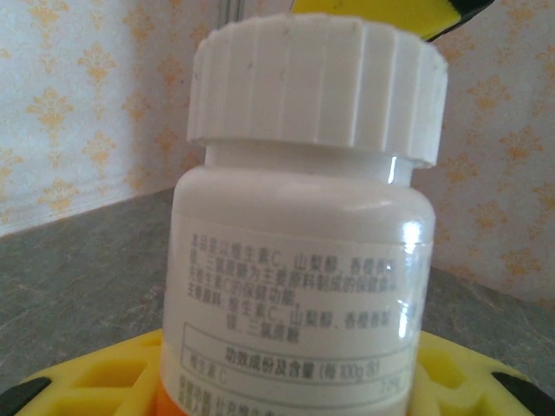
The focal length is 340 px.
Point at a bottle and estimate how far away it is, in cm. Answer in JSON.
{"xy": [301, 238], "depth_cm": 4.8}
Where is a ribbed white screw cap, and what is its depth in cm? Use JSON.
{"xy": [324, 80], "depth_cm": 4.8}
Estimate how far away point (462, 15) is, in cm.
12.0
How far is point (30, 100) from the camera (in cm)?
42.2
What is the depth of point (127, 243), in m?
0.48
